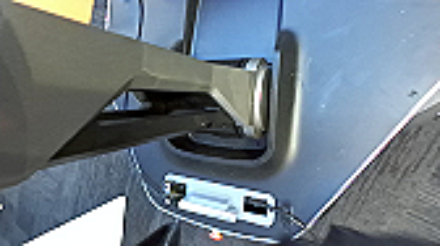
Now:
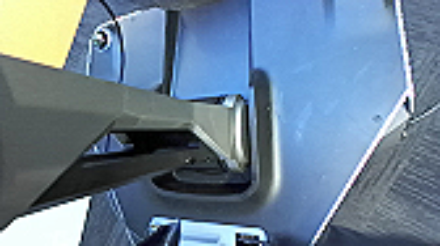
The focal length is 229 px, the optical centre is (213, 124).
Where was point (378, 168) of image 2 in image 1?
[418, 152]
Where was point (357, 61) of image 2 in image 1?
[394, 27]
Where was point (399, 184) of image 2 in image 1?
out of view
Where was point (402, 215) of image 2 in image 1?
out of view
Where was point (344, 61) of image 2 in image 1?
[379, 29]
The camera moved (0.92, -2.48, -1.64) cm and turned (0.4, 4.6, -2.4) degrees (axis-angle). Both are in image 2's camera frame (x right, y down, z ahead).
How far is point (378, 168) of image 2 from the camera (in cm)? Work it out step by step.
Match in image 1: (418, 152)
Lens distortion: small
Corrected for the turn = (418, 152) rotated by (-0.4, -4.6, 2.4) degrees = (386, 159)
Parallax in y = 159 - 168 = -9 px, too small to triangulate
Depth by eye ≈ 57.7 cm
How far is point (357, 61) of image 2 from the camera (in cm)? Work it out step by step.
Match in image 1: (394, 27)
Lens distortion: small
Corrected for the turn = (394, 27) rotated by (-0.4, -4.6, 2.4) degrees = (369, 41)
Parallax in y = 41 - 61 = -20 px
Pixels from centre = 41 - 124 = -83 px
Depth = (focal length * move down - pixels from centre * move ahead) / parallax = (229 * (-2.48) - (-83) * (-1.64)) / (-20) = (-567.92 - 136.12) / (-20) = -704.04 / (-20) = 35.2 cm
